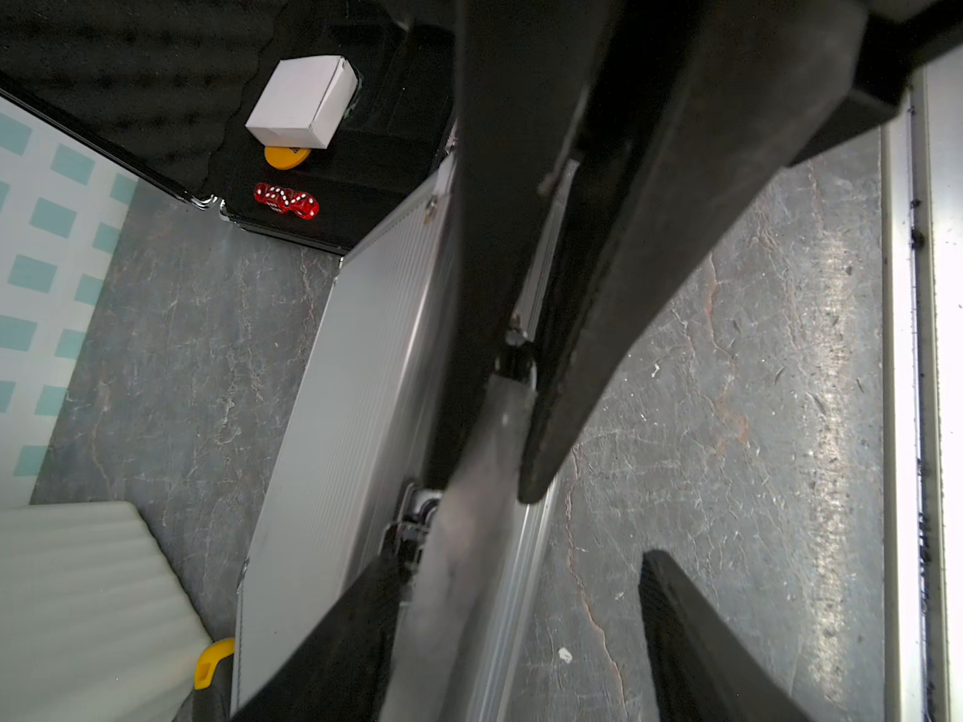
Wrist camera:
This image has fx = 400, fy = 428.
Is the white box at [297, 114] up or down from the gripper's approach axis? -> up
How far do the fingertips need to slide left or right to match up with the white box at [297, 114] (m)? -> left by 0.179 m
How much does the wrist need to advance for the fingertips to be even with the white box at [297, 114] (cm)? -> around 30.9 cm
